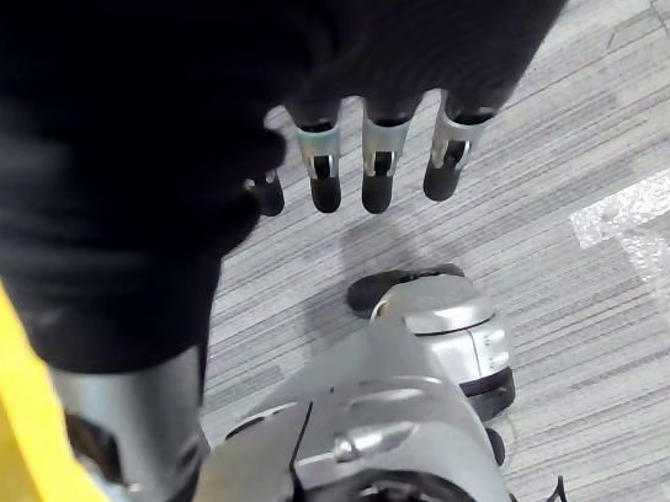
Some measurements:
Between point (450, 144) and point (340, 363), the one closer to the camera is point (450, 144).
The depth of point (86, 288) is 5 cm.
From the viewpoint of this photo, point (383, 279) is 60 cm away.
By my estimate, point (562, 330) is 58 cm from the camera.
Point (658, 9) appears at a camera distance of 58 cm.
